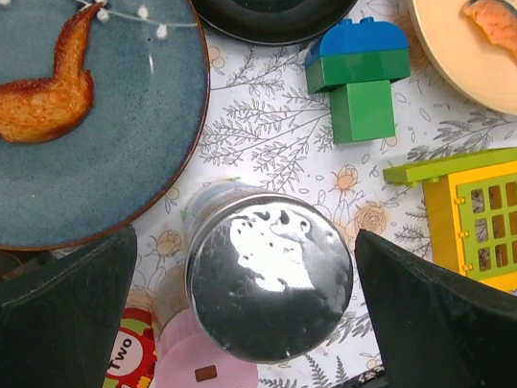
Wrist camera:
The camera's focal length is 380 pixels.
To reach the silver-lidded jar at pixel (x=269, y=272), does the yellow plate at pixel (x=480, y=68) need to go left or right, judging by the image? Left.
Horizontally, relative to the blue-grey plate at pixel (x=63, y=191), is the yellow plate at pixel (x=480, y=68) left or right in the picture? Right.
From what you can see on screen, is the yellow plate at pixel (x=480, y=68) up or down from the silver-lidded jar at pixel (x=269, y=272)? Up.
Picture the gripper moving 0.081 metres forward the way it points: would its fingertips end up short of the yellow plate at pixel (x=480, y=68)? Yes.
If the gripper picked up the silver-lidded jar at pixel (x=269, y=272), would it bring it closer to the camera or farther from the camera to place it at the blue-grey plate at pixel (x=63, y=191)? Farther.
